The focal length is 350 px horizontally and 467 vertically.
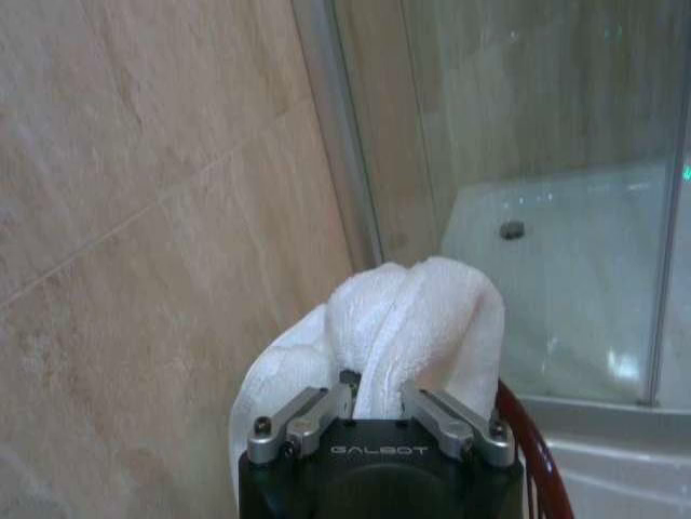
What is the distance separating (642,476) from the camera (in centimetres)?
48.3

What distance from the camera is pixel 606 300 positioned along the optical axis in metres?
0.451

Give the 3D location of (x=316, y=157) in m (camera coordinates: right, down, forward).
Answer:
(-0.044, -0.104, 0.465)

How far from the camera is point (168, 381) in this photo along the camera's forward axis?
292 mm

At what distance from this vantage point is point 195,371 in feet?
1.023

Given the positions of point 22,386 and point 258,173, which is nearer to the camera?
point 22,386

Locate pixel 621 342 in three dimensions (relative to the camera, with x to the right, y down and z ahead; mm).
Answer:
(360, 80, 461)

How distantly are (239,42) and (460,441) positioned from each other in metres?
0.344

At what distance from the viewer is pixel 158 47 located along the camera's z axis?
0.279 meters

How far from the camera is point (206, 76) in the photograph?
0.317 metres

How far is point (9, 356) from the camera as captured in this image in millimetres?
209

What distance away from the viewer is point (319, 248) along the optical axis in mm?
470

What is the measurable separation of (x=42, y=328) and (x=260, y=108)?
241 mm

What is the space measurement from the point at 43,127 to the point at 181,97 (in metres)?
0.101

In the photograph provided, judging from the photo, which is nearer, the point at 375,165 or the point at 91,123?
the point at 91,123

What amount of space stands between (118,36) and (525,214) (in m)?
0.449

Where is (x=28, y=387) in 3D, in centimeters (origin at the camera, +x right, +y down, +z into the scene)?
(-19.9, 5.8, 21.6)

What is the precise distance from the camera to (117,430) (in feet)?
0.844

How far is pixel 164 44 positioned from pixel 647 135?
0.474 metres

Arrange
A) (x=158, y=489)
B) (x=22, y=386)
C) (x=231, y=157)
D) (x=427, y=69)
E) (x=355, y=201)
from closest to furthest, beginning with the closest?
(x=22, y=386)
(x=158, y=489)
(x=231, y=157)
(x=427, y=69)
(x=355, y=201)

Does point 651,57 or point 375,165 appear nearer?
point 651,57

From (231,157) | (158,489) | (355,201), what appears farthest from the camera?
(355,201)

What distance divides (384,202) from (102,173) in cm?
35.2
